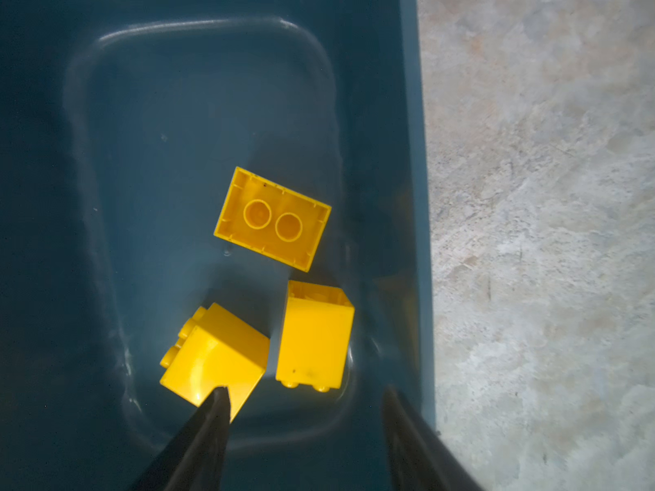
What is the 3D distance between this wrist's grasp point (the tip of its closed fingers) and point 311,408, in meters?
0.08

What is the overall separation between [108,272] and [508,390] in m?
0.25

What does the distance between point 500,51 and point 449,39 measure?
0.098 ft

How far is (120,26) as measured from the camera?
123 mm

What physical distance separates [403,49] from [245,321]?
13.8 centimetres

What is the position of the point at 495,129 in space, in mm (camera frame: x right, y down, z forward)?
(95, -63, 166)

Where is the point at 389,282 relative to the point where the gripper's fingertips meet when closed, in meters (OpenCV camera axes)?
(0.035, -0.035, 0.026)

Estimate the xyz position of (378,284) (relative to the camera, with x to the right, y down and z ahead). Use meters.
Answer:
(0.023, 0.018, 0.133)

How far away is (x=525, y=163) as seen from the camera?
171 mm

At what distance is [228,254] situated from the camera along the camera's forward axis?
5.86 inches

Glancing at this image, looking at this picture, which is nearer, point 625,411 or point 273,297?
point 273,297

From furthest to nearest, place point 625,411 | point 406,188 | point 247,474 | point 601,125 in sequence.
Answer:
point 625,411
point 601,125
point 247,474
point 406,188

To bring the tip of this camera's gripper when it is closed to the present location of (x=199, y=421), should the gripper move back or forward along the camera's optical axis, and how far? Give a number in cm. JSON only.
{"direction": "back", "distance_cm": 2.1}

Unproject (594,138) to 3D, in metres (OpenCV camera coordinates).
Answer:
(0.156, -0.059, 0.175)

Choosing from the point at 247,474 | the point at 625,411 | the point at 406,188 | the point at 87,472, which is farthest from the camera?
the point at 625,411

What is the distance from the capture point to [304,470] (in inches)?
5.77

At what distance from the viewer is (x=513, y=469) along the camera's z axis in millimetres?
196

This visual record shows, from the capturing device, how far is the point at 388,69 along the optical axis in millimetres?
98

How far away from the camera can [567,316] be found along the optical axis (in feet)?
0.62

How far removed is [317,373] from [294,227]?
2.61 inches

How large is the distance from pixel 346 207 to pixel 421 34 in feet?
0.32

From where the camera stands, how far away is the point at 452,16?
0.508 ft

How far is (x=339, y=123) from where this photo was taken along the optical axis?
0.15m

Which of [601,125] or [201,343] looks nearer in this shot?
[201,343]

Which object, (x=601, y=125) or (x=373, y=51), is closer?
(x=373, y=51)

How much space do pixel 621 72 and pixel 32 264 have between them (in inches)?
12.40

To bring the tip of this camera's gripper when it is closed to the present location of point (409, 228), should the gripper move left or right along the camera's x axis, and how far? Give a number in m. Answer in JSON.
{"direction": "right", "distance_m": 0.037}
